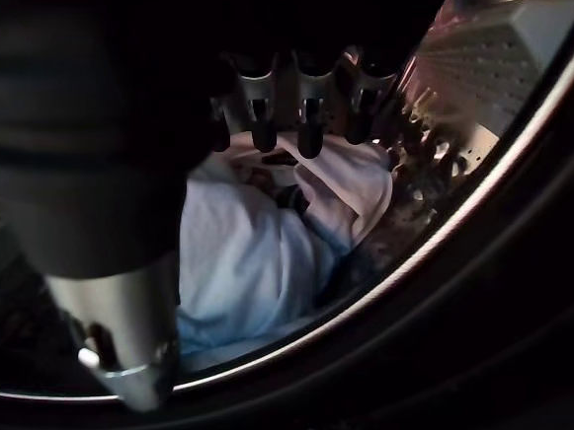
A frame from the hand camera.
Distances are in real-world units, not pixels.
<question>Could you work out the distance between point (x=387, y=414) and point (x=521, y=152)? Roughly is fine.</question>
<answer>It comes to 9 cm.</answer>
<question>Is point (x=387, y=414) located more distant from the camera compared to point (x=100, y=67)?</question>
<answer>yep</answer>
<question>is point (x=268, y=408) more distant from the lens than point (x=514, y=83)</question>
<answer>nope</answer>
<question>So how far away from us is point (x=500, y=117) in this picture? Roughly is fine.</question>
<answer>Maybe 20 cm.</answer>
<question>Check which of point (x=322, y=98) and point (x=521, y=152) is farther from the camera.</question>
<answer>Point (x=322, y=98).</answer>
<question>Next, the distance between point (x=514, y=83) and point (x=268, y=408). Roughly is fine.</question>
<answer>approx 20 cm</answer>
